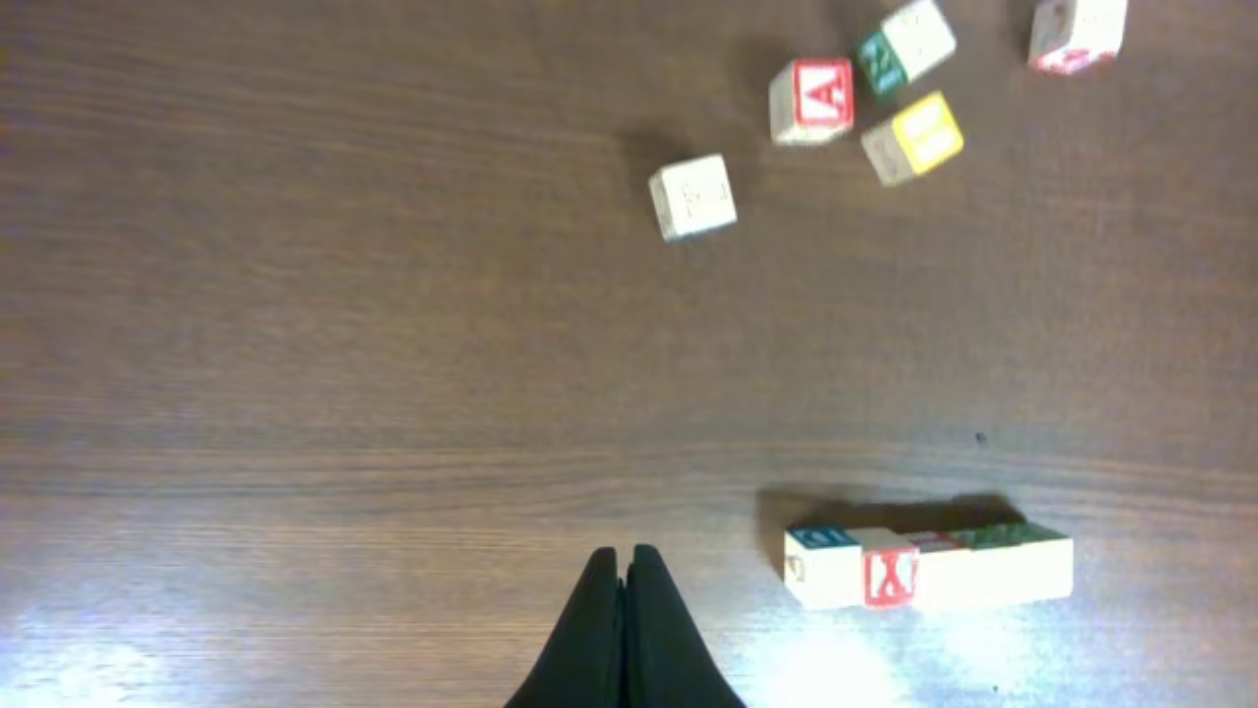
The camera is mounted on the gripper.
estimated width of the block seen at (810, 89) (millimeters)	39
the block seen at (810, 89) distance from viewpoint (millimeters)	301
